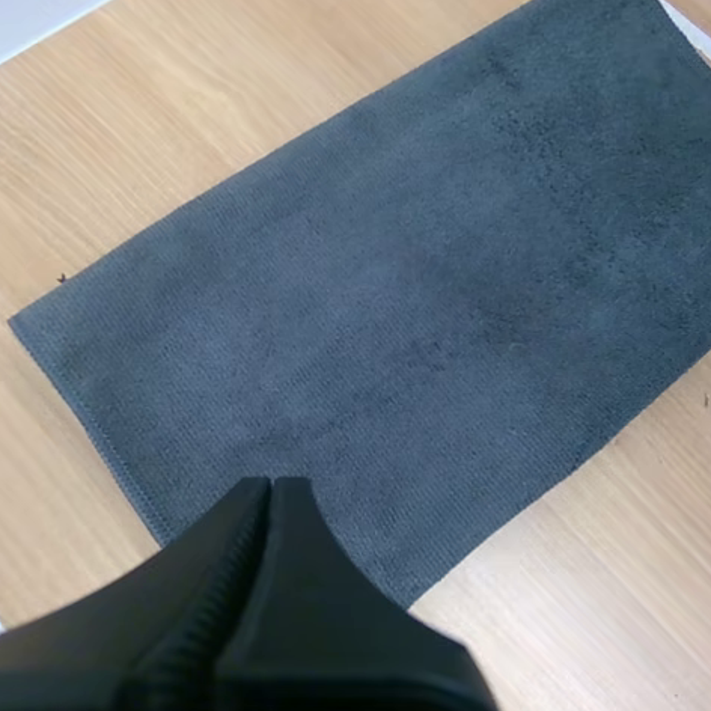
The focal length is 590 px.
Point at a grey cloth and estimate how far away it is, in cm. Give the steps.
Pixel: (419, 311)
Endpoints: (330, 119), (570, 471)
Apparent size = √((570 − 330)² + (471 − 119)²) = 426 px
True size ≈ 19.6 cm
Distance = focal length × true size / apparent size = 590 × 19.6 / 426 = 27.1 cm
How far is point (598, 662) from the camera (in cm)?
22.9
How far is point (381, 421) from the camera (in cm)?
24.5
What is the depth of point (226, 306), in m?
0.258
